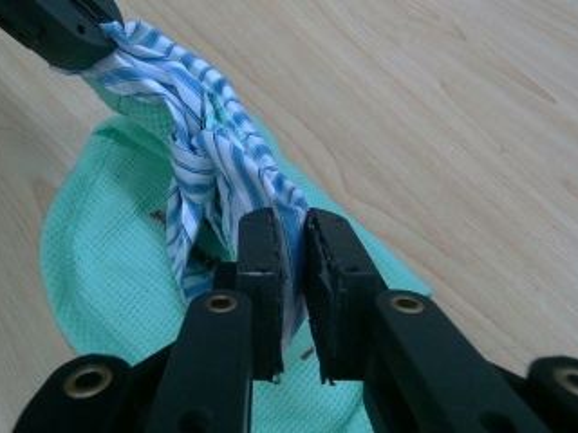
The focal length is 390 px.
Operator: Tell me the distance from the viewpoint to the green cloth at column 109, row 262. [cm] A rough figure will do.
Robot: I'd say 17 cm.
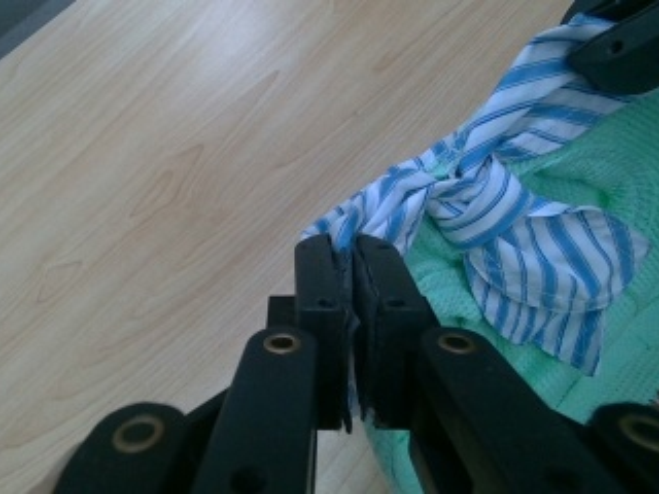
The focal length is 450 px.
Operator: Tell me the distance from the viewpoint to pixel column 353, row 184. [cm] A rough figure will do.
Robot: I'd say 25 cm.
